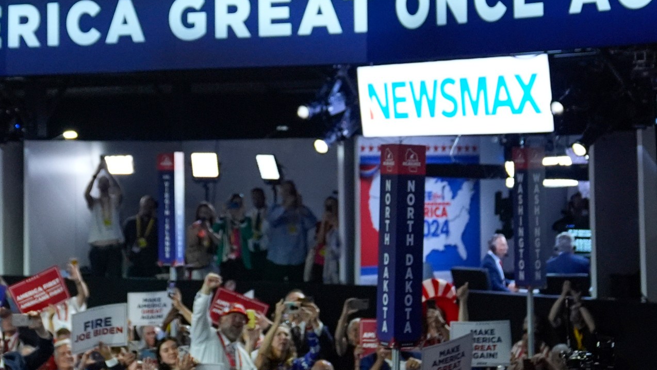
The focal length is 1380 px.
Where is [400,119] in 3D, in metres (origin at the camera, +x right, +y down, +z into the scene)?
(0.69, -0.62, 13.20)

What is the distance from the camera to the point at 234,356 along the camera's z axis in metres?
11.6

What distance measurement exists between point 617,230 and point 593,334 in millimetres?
2350

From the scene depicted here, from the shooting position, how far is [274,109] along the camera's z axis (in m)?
18.7

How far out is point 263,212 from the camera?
57.0ft

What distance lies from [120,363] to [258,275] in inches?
270

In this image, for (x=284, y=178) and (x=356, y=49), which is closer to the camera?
(x=356, y=49)

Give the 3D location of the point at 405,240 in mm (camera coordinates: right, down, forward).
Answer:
(477, 341, 8545)

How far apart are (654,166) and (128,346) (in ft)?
17.6

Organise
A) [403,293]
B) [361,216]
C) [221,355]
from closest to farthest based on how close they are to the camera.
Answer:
[403,293]
[221,355]
[361,216]

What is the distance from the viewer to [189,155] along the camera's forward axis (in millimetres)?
18690

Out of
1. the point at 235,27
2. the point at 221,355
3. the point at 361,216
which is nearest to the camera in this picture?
the point at 221,355

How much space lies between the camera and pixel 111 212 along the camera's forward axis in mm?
18891

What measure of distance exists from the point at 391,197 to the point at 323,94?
724cm

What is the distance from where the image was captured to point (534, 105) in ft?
39.8

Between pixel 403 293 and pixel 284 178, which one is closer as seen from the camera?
pixel 403 293

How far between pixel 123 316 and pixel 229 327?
1.09m

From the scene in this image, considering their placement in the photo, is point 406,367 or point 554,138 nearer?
point 406,367

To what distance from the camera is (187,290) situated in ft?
52.5

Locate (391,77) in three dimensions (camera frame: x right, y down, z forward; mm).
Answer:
(603, -1037, 13232)

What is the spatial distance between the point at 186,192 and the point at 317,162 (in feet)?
6.77

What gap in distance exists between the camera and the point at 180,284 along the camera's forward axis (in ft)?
52.7

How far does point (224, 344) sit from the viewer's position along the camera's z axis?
1167 cm
